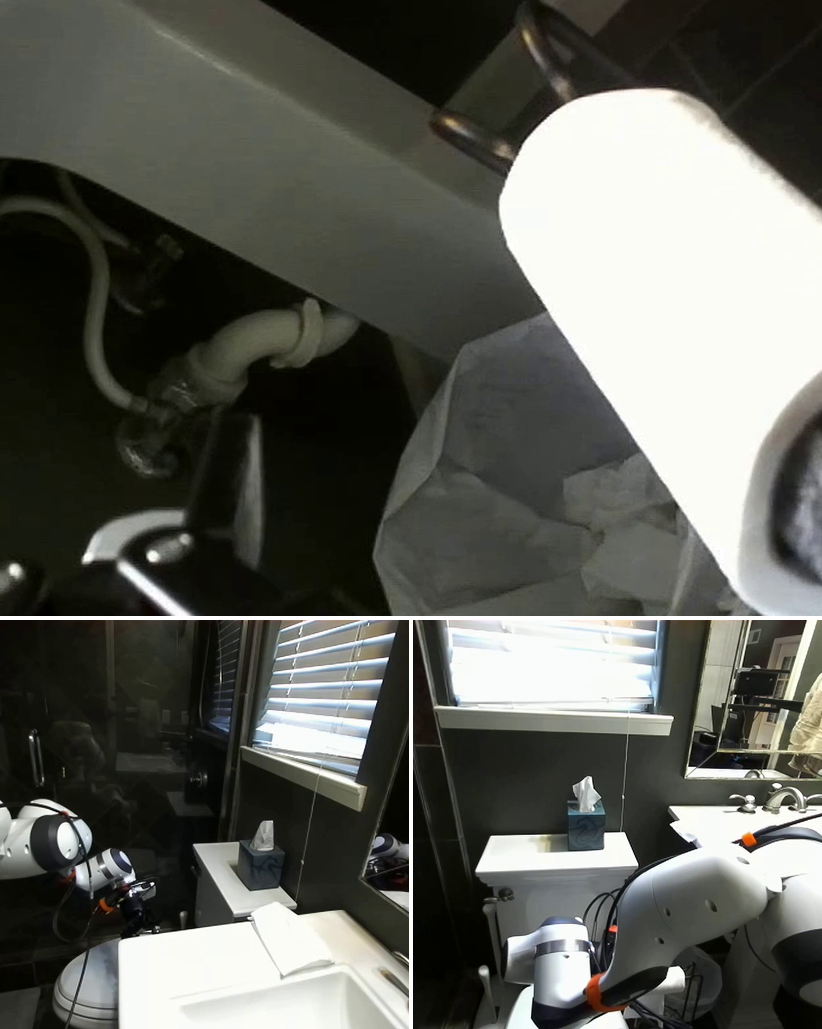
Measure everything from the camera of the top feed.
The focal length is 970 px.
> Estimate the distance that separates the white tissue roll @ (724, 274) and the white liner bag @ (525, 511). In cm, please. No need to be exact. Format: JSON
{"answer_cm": 65}
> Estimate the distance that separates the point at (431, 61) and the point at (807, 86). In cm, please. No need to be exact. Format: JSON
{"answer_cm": 45}
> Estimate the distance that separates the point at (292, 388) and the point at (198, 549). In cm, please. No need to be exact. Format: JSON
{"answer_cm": 82}
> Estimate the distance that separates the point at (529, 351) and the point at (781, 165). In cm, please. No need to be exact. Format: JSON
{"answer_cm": 38}
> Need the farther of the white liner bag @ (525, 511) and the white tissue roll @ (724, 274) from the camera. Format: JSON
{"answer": "white liner bag"}
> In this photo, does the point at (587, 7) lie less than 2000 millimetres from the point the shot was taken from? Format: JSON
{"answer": true}
